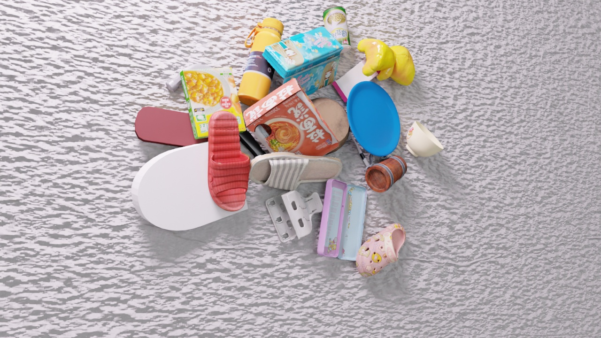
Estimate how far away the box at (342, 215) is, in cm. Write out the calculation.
Edges: (349, 183), (339, 258)
Physical size across the line of sight ≈ 21.1 cm
Apparent size = √((349 − 339)² + (258 − 183)²) = 76 px
Focal length ≈ 430 px
Depth = focal length × physical size / apparent size = 430 × 21.1 / 76 = 119.4 cm
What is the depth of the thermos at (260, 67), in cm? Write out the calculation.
Edges: (268, 17), (248, 105)
Physical size across the line of sight ≈ 23.8 cm
Apparent size = √((268 − 248)² + (105 − 17)²) = 90 px
Depth = focal length × physical size / apparent size = 430 × 23.8 / 90 = 113.7 cm
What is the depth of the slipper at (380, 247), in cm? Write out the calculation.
Edges: (356, 266), (405, 234)
Physical size across the line of sight ≈ 16.5 cm
Apparent size = √((405 − 356)² + (266 − 234)²) = 59 px
Depth = focal length × physical size / apparent size = 430 × 16.5 / 59 = 120.3 cm
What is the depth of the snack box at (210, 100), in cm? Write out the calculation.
Edges: (191, 69), (207, 137)
Physical size across the line of sight ≈ 17.3 cm
Apparent size = √((207 − 191)² + (137 − 69)²) = 70 px
Depth = focal length × physical size / apparent size = 430 × 17.3 / 70 = 106.3 cm
